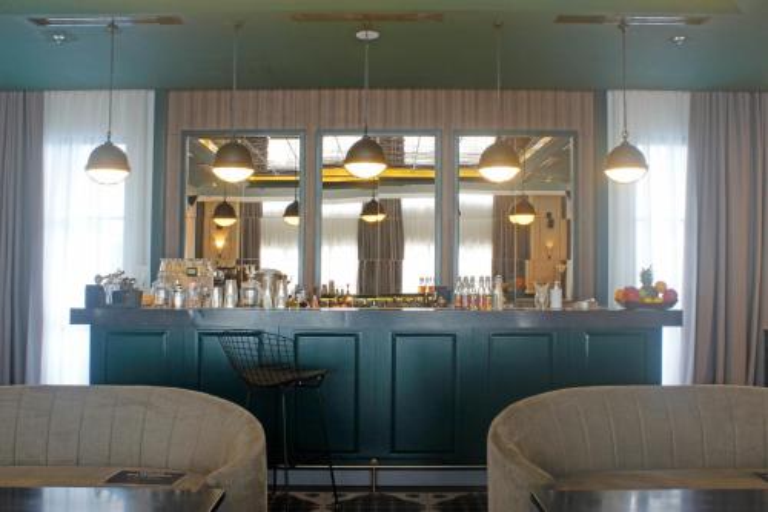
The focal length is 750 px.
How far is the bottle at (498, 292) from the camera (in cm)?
535.9
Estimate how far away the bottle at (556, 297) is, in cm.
539.5
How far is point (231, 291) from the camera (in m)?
5.328
